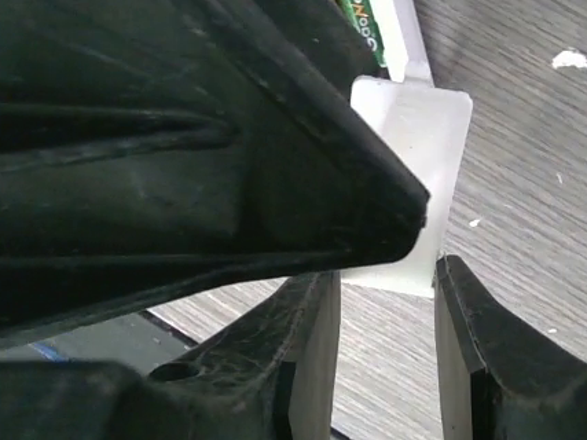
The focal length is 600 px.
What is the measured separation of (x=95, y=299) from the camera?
0.08m

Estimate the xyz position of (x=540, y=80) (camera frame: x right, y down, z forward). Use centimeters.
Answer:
(7.4, -4.2, 16.6)

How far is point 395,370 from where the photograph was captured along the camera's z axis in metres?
0.24

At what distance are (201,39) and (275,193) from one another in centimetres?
2.4

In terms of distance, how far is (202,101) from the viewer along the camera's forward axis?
0.227 feet

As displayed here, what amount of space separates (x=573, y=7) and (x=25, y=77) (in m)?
0.14

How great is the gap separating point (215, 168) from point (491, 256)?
0.15m

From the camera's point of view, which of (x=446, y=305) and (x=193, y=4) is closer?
(x=193, y=4)

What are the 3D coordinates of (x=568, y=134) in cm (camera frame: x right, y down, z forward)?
(8.4, -2.6, 16.9)

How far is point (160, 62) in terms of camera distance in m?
0.07

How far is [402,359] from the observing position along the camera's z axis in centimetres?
23.9

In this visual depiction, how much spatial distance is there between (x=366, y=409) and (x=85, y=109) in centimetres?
22.2

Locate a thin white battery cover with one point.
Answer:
(413, 158)

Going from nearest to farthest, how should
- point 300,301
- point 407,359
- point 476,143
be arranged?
point 300,301, point 476,143, point 407,359

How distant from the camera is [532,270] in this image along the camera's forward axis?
195mm

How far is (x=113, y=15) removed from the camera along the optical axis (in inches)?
2.37

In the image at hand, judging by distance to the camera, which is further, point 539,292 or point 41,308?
point 539,292

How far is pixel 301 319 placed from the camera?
0.10 m
